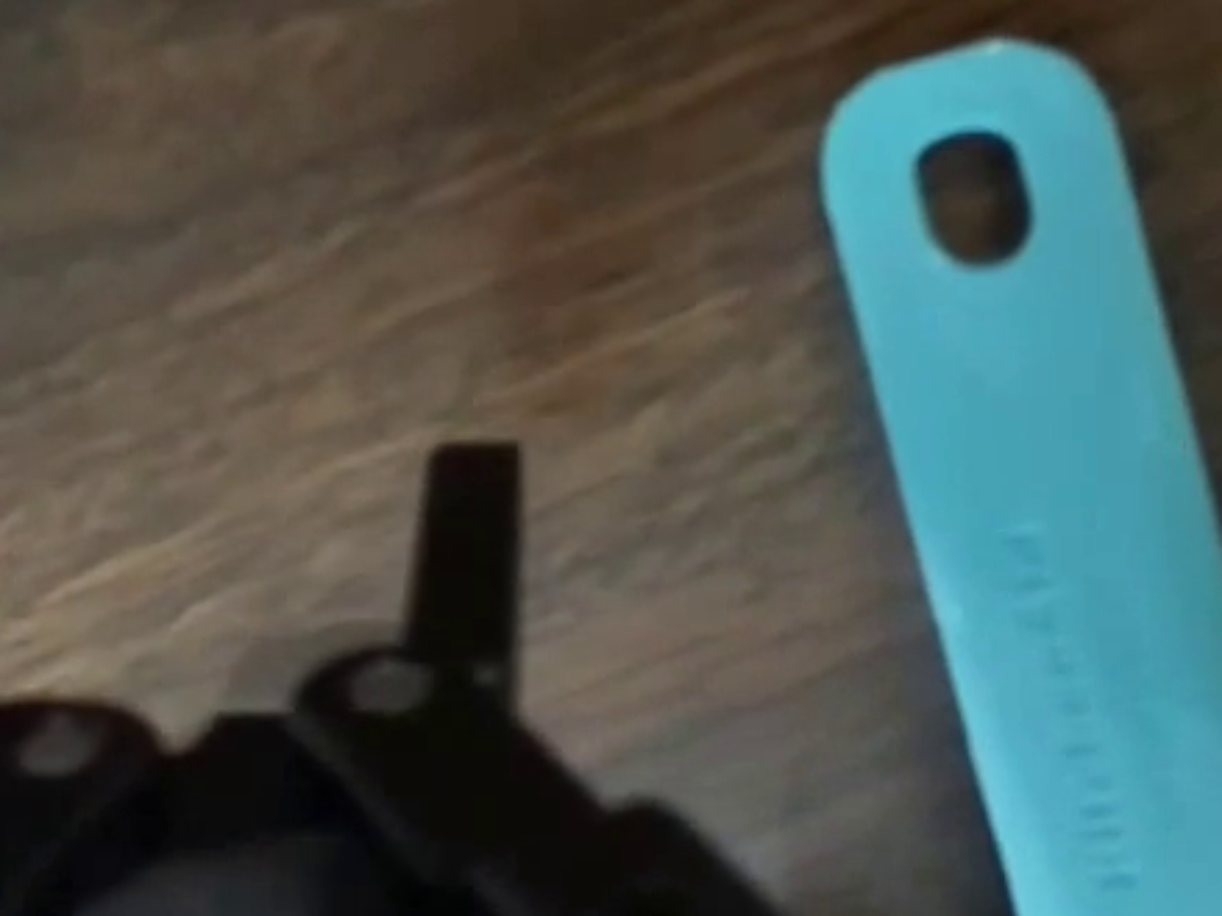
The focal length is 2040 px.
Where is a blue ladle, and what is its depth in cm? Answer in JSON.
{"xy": [1089, 555], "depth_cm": 15.7}
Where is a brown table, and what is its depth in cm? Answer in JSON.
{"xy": [73, 165], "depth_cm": 17.2}
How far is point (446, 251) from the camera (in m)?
0.171
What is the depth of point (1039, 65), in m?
0.152
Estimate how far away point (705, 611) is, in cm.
18.5
